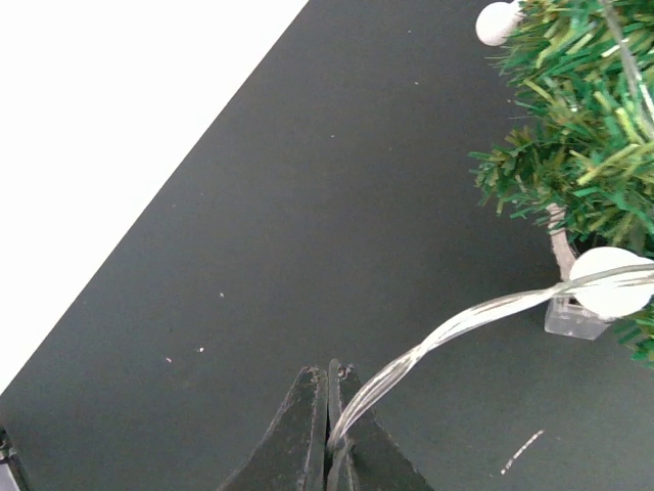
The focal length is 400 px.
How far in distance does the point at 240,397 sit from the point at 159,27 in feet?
1.301

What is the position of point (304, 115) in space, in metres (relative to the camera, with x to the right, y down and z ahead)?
(-0.030, -0.159, 0.479)

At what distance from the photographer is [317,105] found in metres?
0.477

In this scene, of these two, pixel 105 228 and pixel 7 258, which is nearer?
pixel 7 258

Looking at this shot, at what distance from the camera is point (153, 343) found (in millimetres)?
431

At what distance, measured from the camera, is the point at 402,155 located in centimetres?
40.7

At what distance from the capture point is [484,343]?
1.025ft

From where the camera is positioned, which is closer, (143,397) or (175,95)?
(143,397)

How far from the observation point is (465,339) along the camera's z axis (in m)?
0.319

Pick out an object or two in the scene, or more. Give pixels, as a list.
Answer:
- clear light string [460,327]

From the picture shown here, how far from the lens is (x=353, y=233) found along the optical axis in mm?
394

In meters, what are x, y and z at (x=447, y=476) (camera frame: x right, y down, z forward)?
(0.086, 0.165, 0.288)

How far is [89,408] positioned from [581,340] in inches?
18.80

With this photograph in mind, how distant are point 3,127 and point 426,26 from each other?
452mm

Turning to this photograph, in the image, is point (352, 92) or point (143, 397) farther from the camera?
point (352, 92)

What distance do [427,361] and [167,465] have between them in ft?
0.856

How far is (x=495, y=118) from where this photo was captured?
385 millimetres

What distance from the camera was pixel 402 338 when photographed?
1.109 ft
